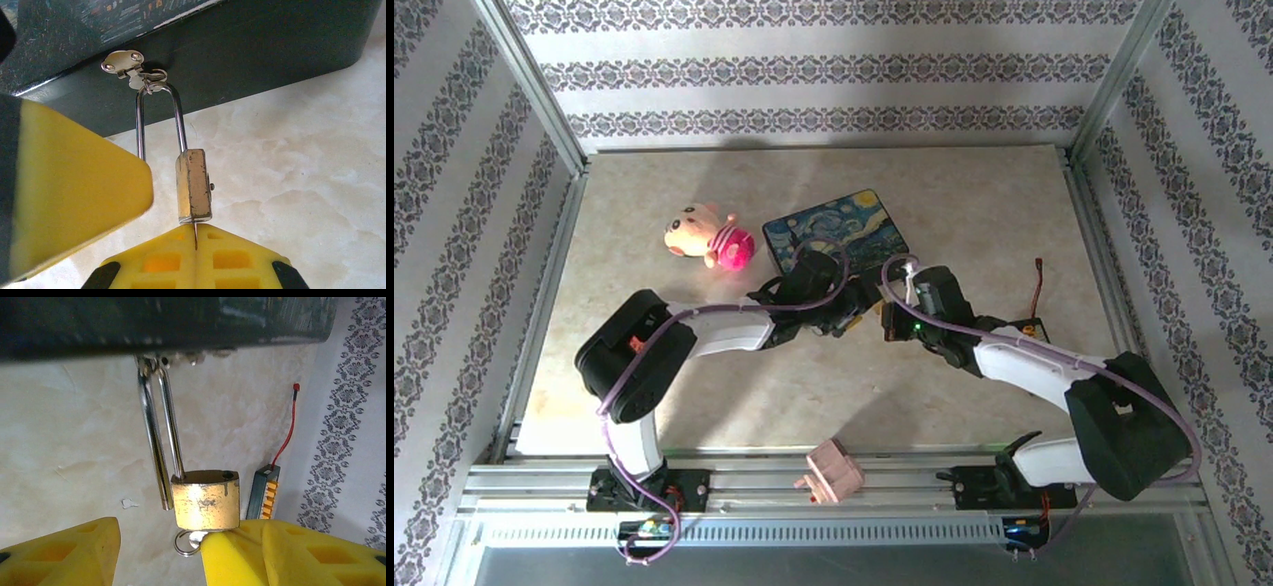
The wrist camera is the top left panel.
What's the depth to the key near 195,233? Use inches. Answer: Depth: 3.2 inches.
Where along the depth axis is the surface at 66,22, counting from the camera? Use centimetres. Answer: 13.2 centimetres.
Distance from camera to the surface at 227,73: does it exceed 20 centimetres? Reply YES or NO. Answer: NO
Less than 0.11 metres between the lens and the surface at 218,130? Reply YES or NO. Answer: NO
